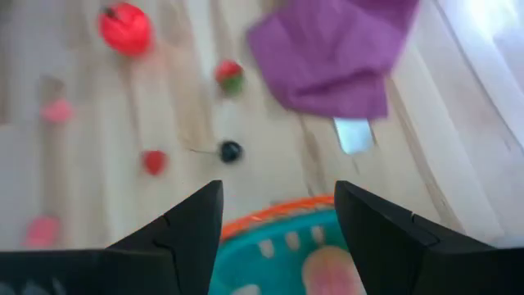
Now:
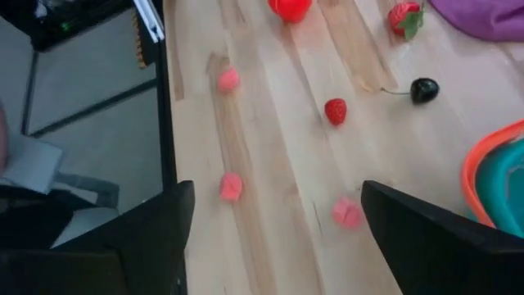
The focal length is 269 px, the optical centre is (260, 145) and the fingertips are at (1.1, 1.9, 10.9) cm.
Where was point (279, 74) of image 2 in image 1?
[112, 112]
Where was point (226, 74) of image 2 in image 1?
[57, 103]
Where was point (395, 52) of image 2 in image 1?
[220, 106]
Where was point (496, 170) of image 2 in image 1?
[217, 257]
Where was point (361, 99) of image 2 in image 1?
[182, 149]
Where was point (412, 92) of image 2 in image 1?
[220, 153]
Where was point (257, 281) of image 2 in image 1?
out of view
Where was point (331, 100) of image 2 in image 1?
[150, 151]
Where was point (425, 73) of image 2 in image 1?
[239, 131]
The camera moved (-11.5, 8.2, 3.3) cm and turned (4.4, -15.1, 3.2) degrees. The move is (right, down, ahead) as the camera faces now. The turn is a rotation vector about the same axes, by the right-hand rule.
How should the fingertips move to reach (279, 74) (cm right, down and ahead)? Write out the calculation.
In image 1: (112, 112)
Lens distortion: small
Without the rotation = (112, 112) rotated by (-4.4, 15.1, -3.2) degrees = (194, 141)
Disparity in x = 194 - 279 = -85 px
Pixels from centre = 194 - 260 = -66 px
Depth = (focal length * move right - pixels from centre * move ahead) / disparity = (269 * (-11.5) - (-66) * 3.3) / (-85) = (-3093.5 - (-217.8)) / (-85) = -2875.7 / (-85) = 33.8 cm
Right of the camera = (x - centre x) * depth / focal length = (279 - 260) * 33.8 / 269 = 2.4 cm
Down from the camera = (y - centre y) * depth / focal length = (74 - 145) * 33.8 / 269 = -8.9 cm
From the fingertips = (right, down, depth) - fingertips = (2.4, -8.9, 33.8) - (1.1, 1.9, 10.9) = (1.3, -10.8, 22.9) cm
Is that point where the fingertips would close? no
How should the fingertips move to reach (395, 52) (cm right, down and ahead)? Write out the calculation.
In image 1: (220, 106)
Lens distortion: small
Without the rotation = (220, 106) rotated by (-4.4, 15.1, -3.2) degrees = (290, 127)
Disparity in x = 290 - 395 = -105 px
Pixels from centre = 290 - 260 = 30 px
Depth = (focal length * move right - pixels from centre * move ahead) / disparity = (269 * (-11.5) - 30 * 3.3) / (-105) = (-3093.5 - 99) / (-105) = -3192.5 / (-105) = 30.4 cm
Right of the camera ~ 15.5 cm
Down from the camera ~ -10.7 cm
From the fingertips = (right, down, depth) - fingertips = (15.5, -10.7, 30.4) - (1.1, 1.9, 10.9) = (14.4, -12.6, 19.5) cm
Is that point where the fingertips would close? no
